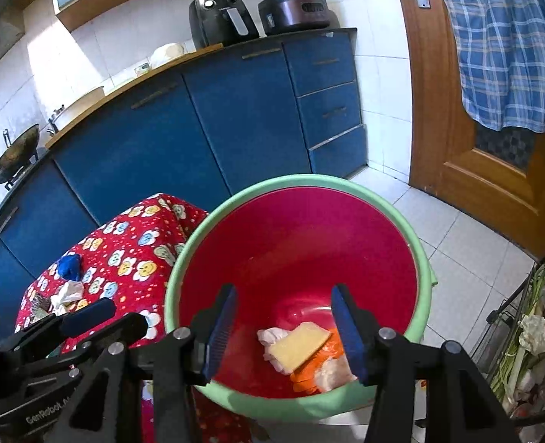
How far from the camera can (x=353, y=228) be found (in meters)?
0.26

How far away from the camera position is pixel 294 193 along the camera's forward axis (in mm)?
280

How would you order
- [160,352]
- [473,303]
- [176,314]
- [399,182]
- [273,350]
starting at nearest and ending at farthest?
[160,352], [176,314], [273,350], [473,303], [399,182]

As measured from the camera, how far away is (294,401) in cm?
10.5

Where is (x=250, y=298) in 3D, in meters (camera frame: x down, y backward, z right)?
(0.112, -0.330, -0.033)

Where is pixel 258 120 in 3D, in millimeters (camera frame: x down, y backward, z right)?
(-361, -788, -51)

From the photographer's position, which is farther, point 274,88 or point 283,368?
point 274,88

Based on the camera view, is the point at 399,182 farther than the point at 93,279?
Yes

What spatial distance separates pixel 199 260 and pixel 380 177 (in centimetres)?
115.8

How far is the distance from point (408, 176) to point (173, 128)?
3.520 ft

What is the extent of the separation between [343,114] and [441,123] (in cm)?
45.6

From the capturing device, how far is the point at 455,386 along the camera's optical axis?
42 millimetres

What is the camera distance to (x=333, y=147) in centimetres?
104.0

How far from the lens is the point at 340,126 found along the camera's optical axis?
1010 mm

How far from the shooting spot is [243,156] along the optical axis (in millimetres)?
823

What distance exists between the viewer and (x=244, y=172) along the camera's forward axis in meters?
0.86

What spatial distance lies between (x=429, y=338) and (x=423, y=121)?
824mm

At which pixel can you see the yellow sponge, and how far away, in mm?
(301, 346), 310 mm

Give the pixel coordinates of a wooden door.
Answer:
(480,162)
